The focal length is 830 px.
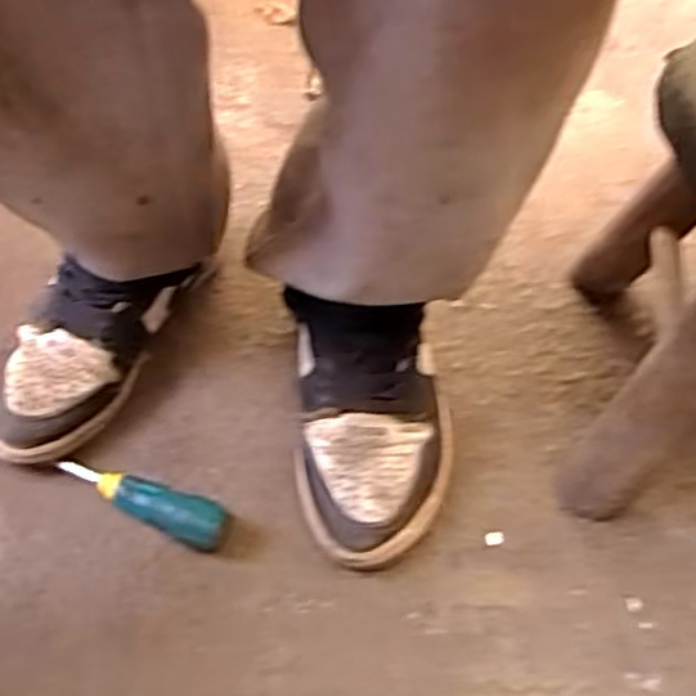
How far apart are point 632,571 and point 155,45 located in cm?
44.0

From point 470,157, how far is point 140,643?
34.8 cm

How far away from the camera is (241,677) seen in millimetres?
499

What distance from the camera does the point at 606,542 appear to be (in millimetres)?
582

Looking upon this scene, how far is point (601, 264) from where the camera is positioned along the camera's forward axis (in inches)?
27.95

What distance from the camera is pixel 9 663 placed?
0.49 meters

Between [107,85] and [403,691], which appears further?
[403,691]

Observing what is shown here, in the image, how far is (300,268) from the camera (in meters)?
0.49

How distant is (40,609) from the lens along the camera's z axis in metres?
0.51

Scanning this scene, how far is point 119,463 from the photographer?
578mm

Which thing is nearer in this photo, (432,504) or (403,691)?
(403,691)

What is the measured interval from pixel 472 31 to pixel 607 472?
13.17 inches

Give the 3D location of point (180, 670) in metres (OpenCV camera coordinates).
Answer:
(-0.102, 0.192, 0.498)

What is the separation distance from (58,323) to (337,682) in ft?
1.01

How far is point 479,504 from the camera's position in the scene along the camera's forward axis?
1.944 ft

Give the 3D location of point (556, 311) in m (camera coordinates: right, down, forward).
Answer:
(0.167, -0.031, 0.706)

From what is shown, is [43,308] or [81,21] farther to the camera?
[43,308]

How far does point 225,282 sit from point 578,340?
11.49 inches

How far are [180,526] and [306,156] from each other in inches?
9.91

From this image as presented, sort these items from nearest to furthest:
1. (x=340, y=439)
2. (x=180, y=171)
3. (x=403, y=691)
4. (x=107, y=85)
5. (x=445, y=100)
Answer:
(x=445, y=100) < (x=107, y=85) < (x=180, y=171) < (x=403, y=691) < (x=340, y=439)

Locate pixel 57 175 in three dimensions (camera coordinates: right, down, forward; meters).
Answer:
(-0.151, -0.089, 0.413)

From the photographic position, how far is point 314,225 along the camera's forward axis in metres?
0.48

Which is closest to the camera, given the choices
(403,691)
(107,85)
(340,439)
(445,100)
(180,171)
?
(445,100)
